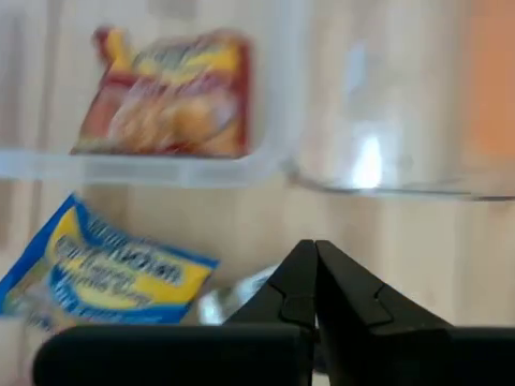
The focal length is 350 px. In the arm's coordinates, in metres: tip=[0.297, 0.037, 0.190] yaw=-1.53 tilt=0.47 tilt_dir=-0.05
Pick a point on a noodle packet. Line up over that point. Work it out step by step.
Noodle packet: at (92, 275)
Spot straight below the gripper: (285, 239)
Gap right in the picture ≈ -0.139 m
Gap up in the picture ≈ -0.023 m
Picture right, in the arm's axes = (cos(yaw), sin(yaw)) = (cos(-1.53), sin(-1.53)) = (0.041, -0.999)
Picture up, in the arm's axes = (-sin(yaw), cos(yaw)) = (0.999, 0.041)
Move = gap right · picture right + gap up · picture up = -0.139 · (0.041, -0.999) + (-0.023) · (0.999, 0.041) = (-0.029, 0.138) m
Goal = tip + move = (0.297, 0.037) + (-0.029, 0.138) = (0.268, 0.175) m
Distance to move = √((-0.029)² + 0.138²) = 0.141 m
Lined up before the move (within 0.02 m)? 0.141 ≥ 0.02, so no
